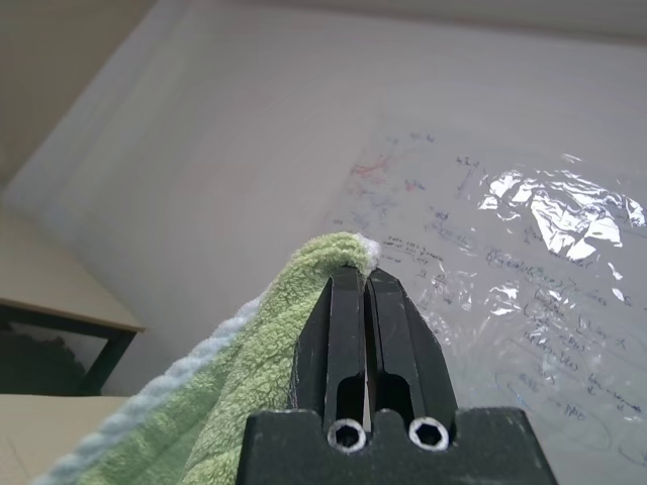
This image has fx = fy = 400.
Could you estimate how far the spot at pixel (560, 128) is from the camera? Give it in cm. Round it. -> Approximately 117cm.
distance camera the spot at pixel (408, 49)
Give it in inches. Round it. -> Looks like 59in.
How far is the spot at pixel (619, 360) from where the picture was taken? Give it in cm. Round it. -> The camera is 93cm from the spot at pixel (619, 360).
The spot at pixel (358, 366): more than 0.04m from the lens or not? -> yes
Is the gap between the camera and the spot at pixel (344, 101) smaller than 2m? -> yes
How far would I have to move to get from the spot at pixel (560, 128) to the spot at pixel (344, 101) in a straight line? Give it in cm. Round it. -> Somewhere around 75cm.
